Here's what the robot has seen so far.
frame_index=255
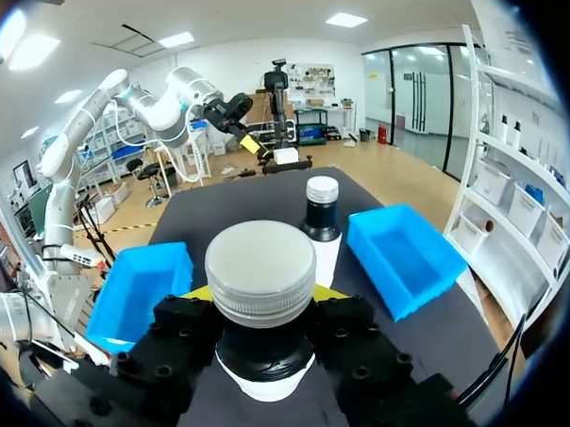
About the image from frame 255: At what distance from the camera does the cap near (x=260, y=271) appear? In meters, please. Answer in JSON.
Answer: {"result_m": 0.07}
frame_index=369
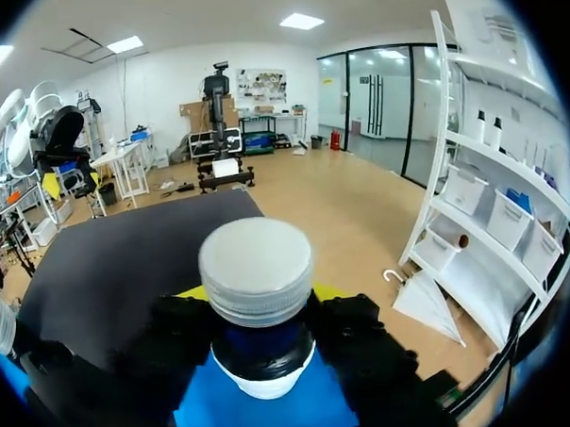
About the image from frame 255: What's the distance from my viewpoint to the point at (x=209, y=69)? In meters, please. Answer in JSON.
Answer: {"result_m": 3.10}
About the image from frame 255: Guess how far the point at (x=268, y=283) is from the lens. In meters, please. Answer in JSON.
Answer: {"result_m": 0.07}
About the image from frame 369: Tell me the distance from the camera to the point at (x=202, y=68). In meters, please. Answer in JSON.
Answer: {"result_m": 2.89}
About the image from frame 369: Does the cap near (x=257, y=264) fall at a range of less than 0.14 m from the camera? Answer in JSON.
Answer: {"result": true}
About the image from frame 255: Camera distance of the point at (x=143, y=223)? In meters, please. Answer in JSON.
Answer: {"result_m": 1.87}
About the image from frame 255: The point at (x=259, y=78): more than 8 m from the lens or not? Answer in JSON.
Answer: {"result": false}
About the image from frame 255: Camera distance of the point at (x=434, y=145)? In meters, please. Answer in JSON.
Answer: {"result_m": 2.69}
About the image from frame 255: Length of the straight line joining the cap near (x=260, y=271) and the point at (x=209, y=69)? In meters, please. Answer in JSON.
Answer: {"result_m": 4.51}
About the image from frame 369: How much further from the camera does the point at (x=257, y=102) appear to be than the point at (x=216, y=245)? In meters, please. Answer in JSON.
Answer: {"result_m": 3.69}
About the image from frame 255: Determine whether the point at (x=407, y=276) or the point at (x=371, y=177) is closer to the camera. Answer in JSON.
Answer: {"result": "point at (x=407, y=276)"}
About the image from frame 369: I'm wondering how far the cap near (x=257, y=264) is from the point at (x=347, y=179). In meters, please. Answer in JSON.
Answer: {"result_m": 2.80}
